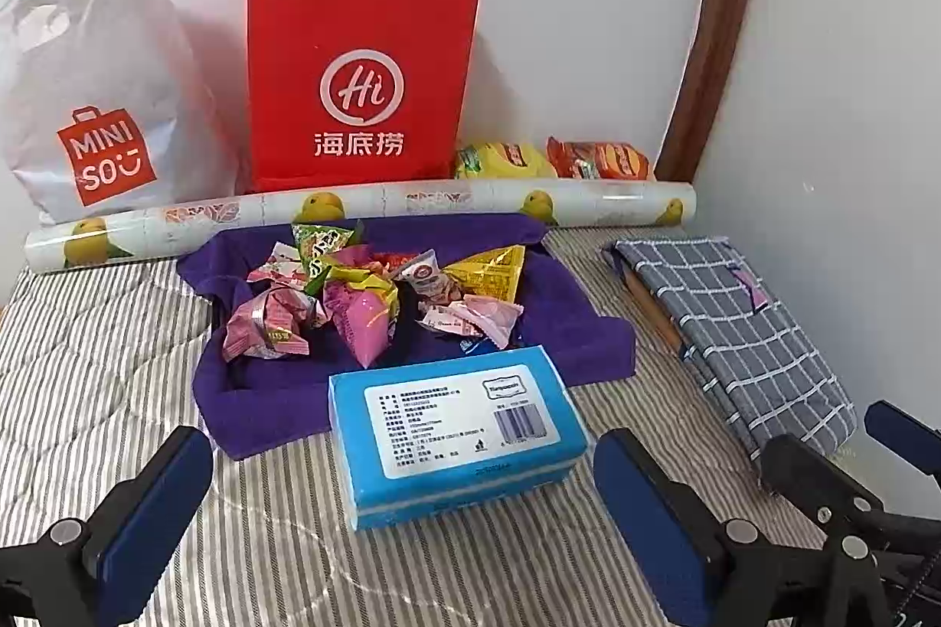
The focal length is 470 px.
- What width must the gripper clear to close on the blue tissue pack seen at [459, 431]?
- roughly 9.7 cm
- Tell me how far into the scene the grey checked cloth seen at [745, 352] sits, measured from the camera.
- roughly 40.1 cm
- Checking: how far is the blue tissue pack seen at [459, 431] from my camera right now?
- roughly 27.7 cm
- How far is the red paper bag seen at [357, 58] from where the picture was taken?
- roughly 41.7 cm
